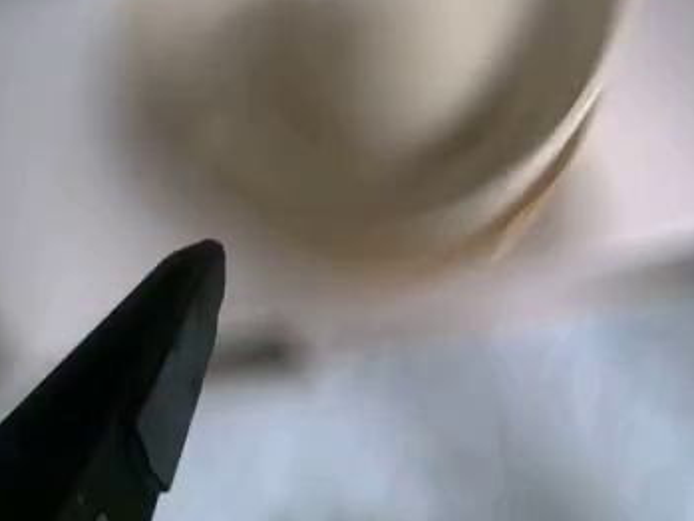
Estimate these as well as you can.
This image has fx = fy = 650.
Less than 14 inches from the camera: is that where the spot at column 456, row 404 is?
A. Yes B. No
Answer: B. No
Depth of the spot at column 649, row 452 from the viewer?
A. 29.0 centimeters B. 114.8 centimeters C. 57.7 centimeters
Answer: C. 57.7 centimeters
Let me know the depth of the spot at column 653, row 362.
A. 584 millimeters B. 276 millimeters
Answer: A. 584 millimeters
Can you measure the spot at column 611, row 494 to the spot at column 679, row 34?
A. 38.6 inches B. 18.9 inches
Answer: B. 18.9 inches
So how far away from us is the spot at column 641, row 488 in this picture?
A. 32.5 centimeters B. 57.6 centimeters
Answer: B. 57.6 centimeters
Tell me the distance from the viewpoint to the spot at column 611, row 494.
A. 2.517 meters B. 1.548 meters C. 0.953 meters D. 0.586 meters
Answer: D. 0.586 meters
